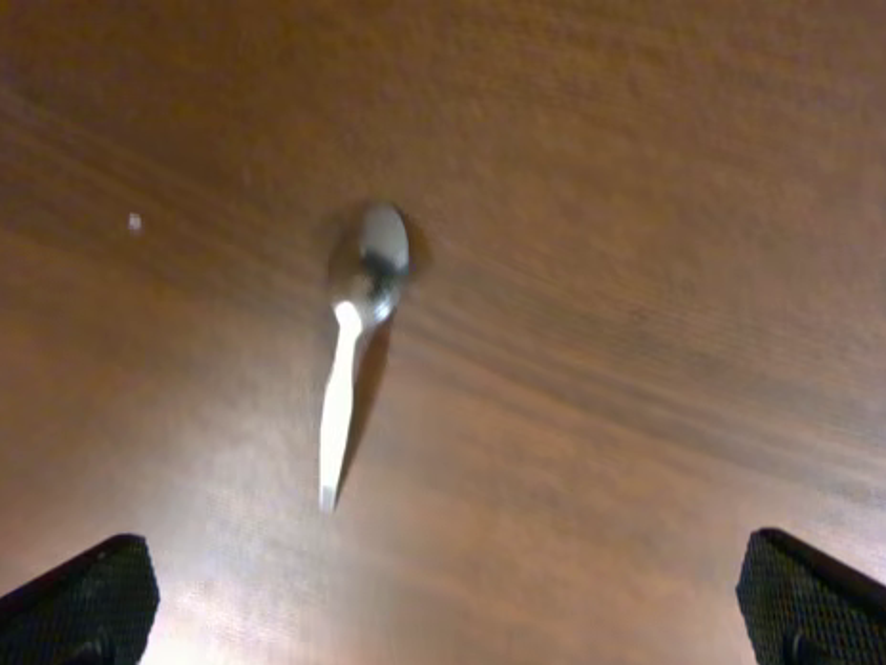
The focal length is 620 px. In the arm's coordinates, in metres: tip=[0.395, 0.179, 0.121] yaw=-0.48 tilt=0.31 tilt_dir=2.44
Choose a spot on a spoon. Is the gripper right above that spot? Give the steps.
Spoon: at (371, 270)
Going straight down, the gripper lands at: (565, 310)
Gap right in the picture ≈ -0.068 m
Gap up in the picture ≈ 0.009 m
Picture right, in the arm's axes = (cos(yaw), sin(yaw)) = (cos(-0.48), sin(-0.48)) = (0.887, -0.462)
Picture up, in the arm's axes = (-sin(yaw), cos(yaw)) = (0.462, 0.887)
Move = gap right × picture right + gap up × picture up = -0.068 × (0.887, -0.462) + 0.009 × (0.462, 0.887) = (-0.056, 0.039) m
New position = tip + move = (0.395, 0.179) + (-0.056, 0.039) = (0.339, 0.218) m
Distance to move = √((-0.056)² + 0.039²) = 0.068 m
Lined up (within 0.02 m)? 0.068 ≥ 0.02, so no
